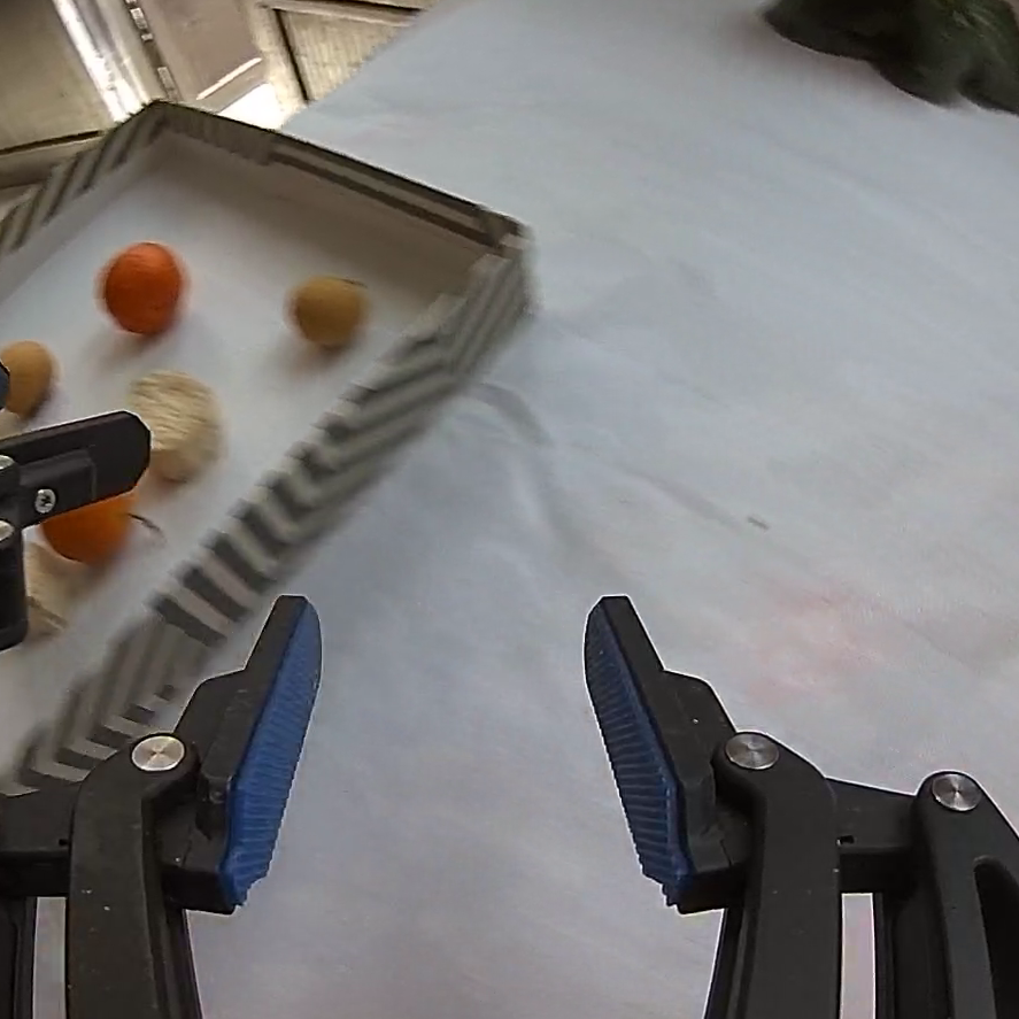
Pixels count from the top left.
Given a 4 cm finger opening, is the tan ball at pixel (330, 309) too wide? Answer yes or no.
No

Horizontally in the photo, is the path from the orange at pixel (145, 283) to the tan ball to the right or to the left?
Right

